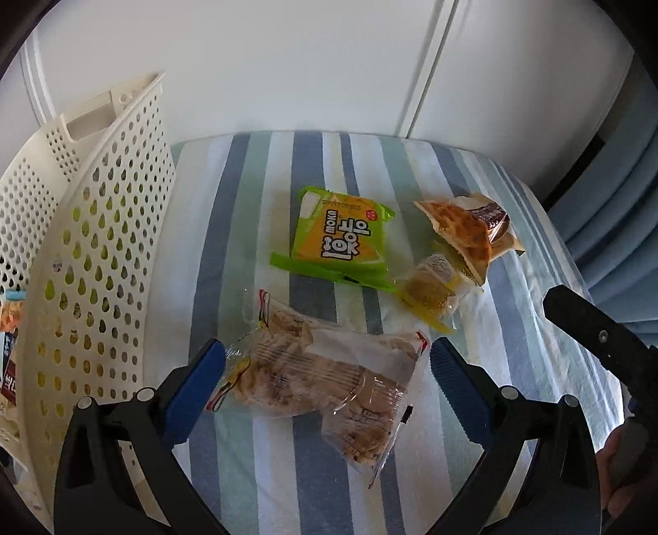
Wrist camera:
- How far back from the lens is the surface at (496, 389)?
A: 6.4 centimeters
B: 2.0 centimeters
C: 11.3 centimeters
D: 3.6 centimeters
- A
- How far back from the lens is the striped bed at pixel (411, 473)?
A: 10.8 centimeters
B: 5.9 centimeters
- A
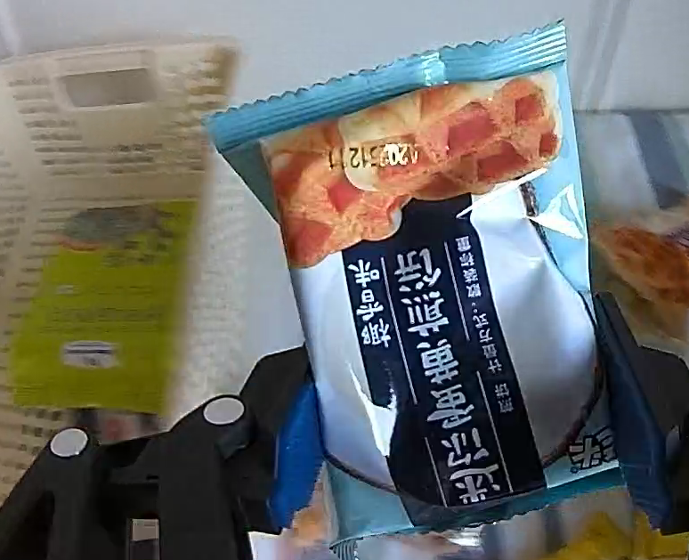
- How far back from the lens is the blue snack packet at pixel (437, 263)?
A: 15.8 centimeters
B: 9.3 centimeters
- B
- How far back from the lens is the orange-brown pastry pack at pixel (668, 263)?
A: 120.1 centimeters
B: 258.3 centimeters
C: 55.8 centimeters
D: 26.0 centimeters
- D
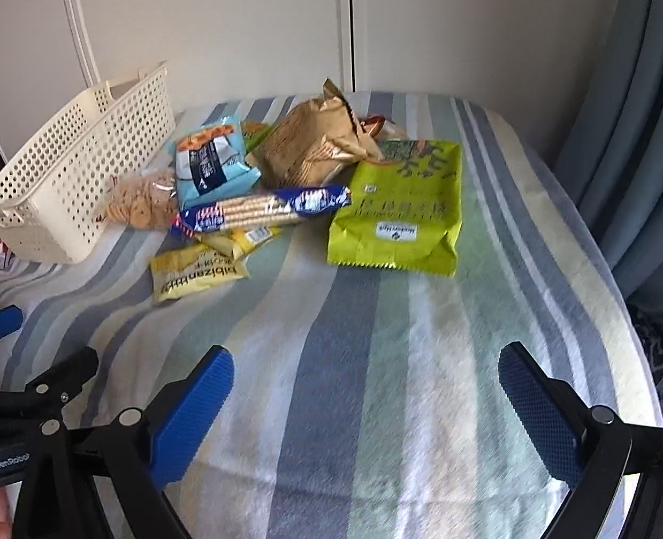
- How far back from the lens is the lime-green bag at pixel (399, 210)?
A: 20.3 centimeters
B: 35.5 centimeters
C: 62.0 centimeters
D: 11.6 centimeters
- A
- How far back from the lens is the surface at (592, 351)?
A: 56.1 centimeters
B: 12.5 centimeters
C: 26.5 centimeters
D: 118.9 centimeters
- B
